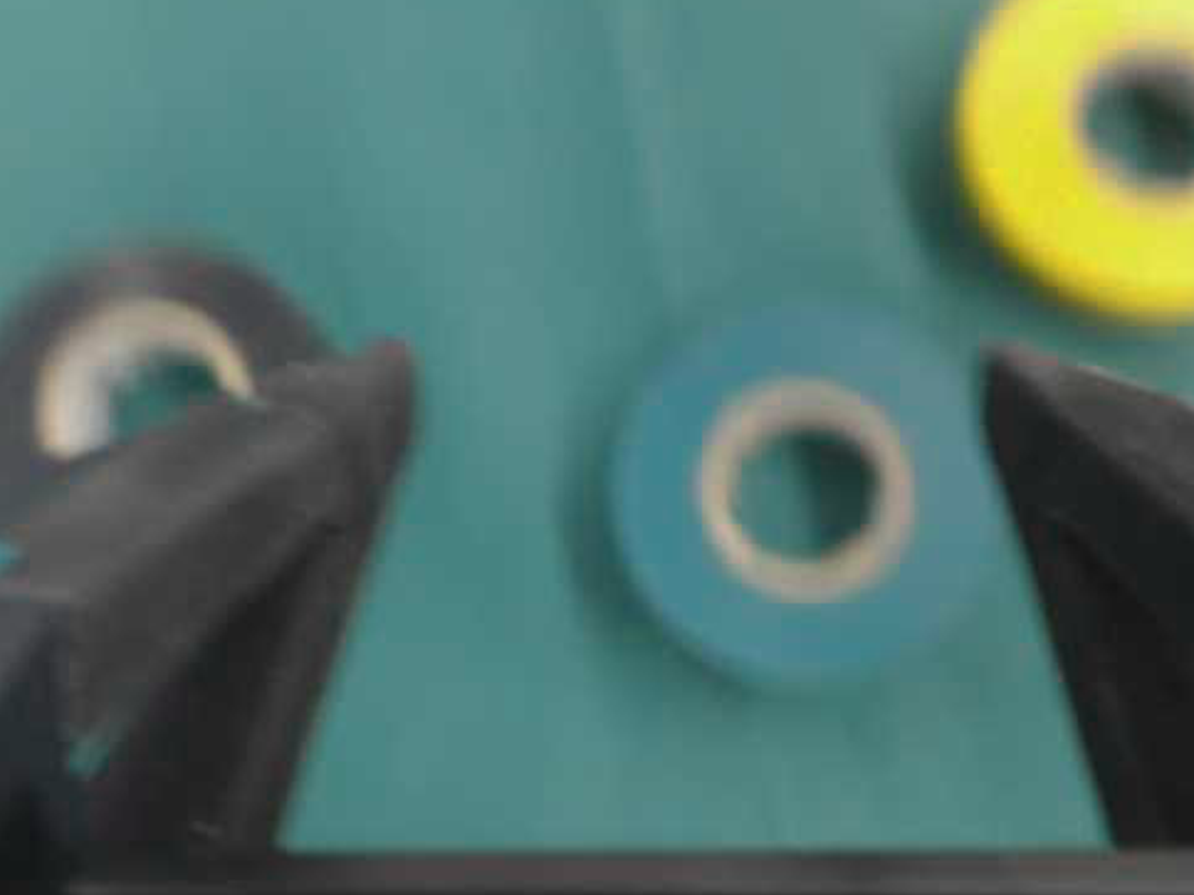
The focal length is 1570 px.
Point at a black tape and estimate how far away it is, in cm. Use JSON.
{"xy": [248, 307], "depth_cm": 29.8}
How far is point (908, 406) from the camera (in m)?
0.296
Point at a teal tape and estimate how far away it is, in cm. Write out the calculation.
Pixel: (831, 364)
Opposite edges: (755, 316), (845, 676)
Apparent size = √((845 − 755)² + (676 − 316)²) = 371 px
Real size ≈ 7.0 cm
Depth = focal length × real size ÷ apparent size = 1570 × 7.0 ÷ 371 = 29.6 cm
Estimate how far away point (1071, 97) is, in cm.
30.9
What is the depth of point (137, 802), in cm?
12.4
